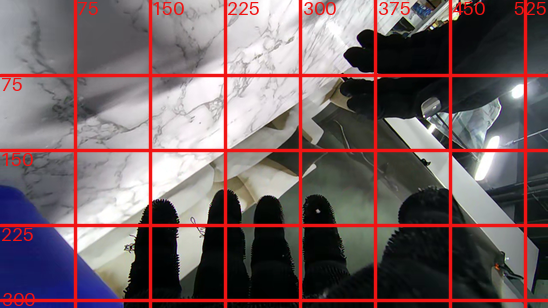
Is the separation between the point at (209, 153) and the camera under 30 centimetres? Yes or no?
no
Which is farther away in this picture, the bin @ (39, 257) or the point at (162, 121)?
the point at (162, 121)
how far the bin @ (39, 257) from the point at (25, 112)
8.0 centimetres
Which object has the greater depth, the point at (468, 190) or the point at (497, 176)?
the point at (497, 176)
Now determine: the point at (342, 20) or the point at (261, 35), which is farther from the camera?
the point at (342, 20)
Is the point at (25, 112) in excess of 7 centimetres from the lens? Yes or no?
yes
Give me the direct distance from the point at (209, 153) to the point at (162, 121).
20.4 centimetres
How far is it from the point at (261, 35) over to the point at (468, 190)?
252.3 centimetres
